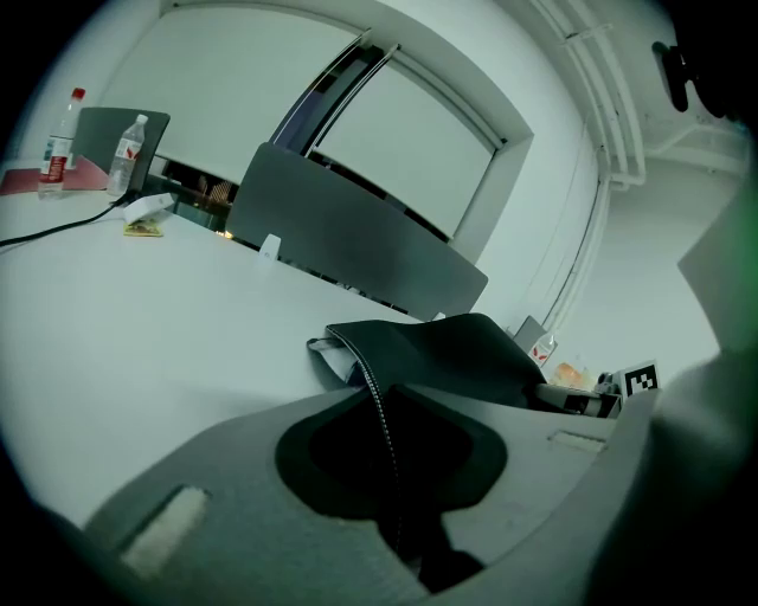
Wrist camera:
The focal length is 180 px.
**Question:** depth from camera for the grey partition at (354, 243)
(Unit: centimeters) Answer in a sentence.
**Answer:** The z-distance from the camera to the grey partition at (354, 243) is 42.3 centimeters.

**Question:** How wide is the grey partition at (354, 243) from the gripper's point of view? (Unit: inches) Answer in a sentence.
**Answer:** Width-wise, the grey partition at (354, 243) comes in at 9.4 inches.

